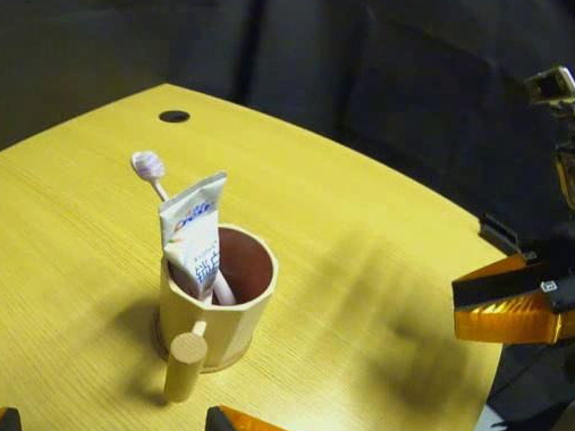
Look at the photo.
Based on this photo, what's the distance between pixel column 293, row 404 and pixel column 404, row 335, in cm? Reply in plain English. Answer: The 3D distance between pixel column 293, row 404 and pixel column 404, row 335 comes to 15.5 centimeters.
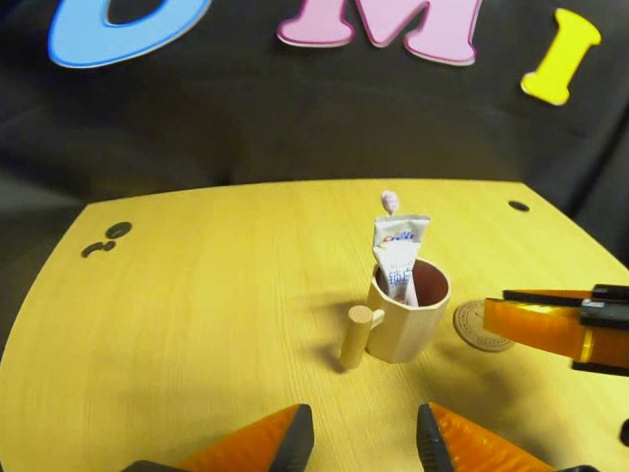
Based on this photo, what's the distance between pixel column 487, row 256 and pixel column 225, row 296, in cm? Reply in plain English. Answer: The 3D distance between pixel column 487, row 256 and pixel column 225, row 296 comes to 40.8 centimeters.
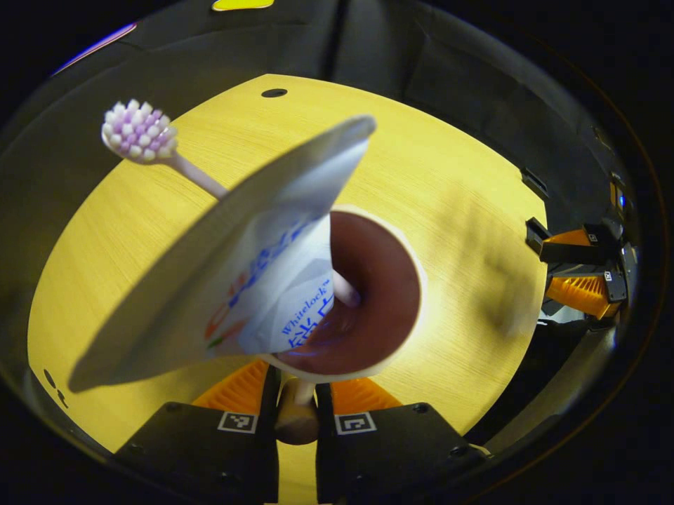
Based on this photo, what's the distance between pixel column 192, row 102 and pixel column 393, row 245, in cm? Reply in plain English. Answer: The 3D distance between pixel column 192, row 102 and pixel column 393, row 245 comes to 48.3 centimeters.
